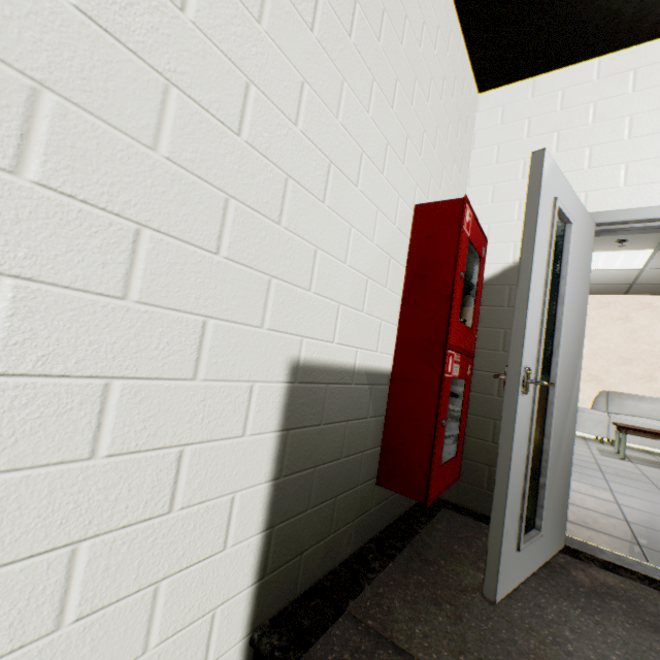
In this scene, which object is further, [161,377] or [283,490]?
[283,490]

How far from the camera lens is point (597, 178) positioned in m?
2.27

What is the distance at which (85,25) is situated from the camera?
61 centimetres

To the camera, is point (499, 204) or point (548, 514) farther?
point (499, 204)

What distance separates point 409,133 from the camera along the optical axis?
70.3 inches

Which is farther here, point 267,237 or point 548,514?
point 548,514

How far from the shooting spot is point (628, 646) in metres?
1.30

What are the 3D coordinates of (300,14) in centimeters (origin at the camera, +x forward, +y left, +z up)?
(105, 9, 101)

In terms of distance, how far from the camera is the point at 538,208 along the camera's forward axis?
1550 millimetres

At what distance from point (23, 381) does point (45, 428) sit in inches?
3.9

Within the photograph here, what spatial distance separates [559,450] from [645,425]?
21.6ft

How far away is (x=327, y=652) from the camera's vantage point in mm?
1076

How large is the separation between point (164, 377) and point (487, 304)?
2.40m

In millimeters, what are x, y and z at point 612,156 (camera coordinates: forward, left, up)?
(2240, -1915, 1180)

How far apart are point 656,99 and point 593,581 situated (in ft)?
9.65

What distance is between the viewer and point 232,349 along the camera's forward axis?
943 millimetres

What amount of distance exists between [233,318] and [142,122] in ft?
1.60

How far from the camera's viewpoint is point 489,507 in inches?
92.2

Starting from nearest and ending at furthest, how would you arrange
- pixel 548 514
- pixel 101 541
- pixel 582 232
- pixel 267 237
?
pixel 101 541 → pixel 267 237 → pixel 548 514 → pixel 582 232

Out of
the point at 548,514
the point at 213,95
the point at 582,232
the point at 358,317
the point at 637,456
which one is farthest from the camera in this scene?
the point at 637,456

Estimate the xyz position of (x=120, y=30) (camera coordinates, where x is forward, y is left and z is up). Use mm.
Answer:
(656, 417, 596)

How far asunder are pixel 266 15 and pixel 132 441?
47.1 inches

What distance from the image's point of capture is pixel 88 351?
657 mm
